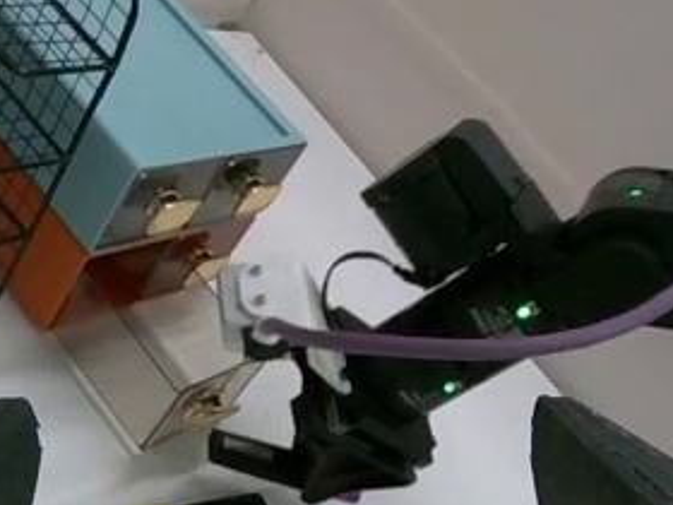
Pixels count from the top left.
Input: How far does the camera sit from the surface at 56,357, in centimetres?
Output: 58 cm.
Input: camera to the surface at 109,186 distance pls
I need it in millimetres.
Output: 531 mm.
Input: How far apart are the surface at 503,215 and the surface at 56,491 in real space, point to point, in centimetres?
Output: 29 cm.
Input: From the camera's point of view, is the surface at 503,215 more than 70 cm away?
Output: No.
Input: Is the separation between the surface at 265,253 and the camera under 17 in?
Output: No.
